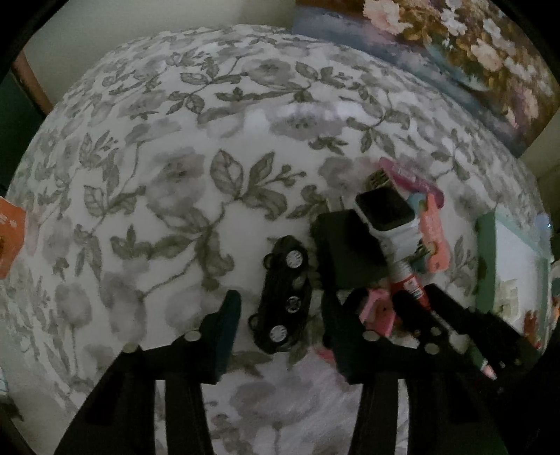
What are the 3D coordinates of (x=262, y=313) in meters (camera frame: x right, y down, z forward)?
(-0.010, 0.044, 0.125)

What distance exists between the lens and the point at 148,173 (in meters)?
0.165

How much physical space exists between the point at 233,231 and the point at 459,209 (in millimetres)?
240

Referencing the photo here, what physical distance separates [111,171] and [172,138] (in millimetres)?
75

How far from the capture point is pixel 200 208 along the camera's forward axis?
16.0 cm

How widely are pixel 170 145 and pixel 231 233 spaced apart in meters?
0.110

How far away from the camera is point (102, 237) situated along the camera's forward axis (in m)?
0.148

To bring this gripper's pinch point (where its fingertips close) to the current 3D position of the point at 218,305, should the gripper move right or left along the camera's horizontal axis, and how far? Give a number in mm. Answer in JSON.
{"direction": "left", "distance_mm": 43}

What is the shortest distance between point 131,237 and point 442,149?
35.5 cm

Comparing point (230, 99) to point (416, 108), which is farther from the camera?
point (416, 108)

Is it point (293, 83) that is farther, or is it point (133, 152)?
point (293, 83)

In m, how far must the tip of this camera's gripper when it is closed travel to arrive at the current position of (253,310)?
0.027

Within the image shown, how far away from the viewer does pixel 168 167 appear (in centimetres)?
16.7

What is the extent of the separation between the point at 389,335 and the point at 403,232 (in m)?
0.082

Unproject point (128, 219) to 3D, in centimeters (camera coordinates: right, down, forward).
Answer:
(-13.1, -1.9, 15.4)

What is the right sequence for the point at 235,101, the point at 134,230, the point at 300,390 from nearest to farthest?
the point at 300,390 → the point at 134,230 → the point at 235,101

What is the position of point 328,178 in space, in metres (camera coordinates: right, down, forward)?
(0.042, -0.053, 0.175)

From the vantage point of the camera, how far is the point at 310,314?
0.147 meters

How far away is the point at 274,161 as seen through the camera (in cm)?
17.5

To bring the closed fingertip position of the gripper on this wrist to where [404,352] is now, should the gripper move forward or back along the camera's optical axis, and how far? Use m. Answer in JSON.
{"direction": "back", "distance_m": 0.066}

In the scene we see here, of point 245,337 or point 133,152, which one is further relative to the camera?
point 133,152

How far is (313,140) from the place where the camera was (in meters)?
0.184

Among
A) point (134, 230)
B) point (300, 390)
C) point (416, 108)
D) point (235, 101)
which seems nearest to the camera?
point (300, 390)

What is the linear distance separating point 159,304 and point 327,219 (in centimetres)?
13.7

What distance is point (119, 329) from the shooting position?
0.131 m

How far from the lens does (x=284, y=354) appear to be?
138 mm

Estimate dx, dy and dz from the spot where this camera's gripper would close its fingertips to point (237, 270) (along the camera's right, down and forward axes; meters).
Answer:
(-0.030, -0.014, 0.021)
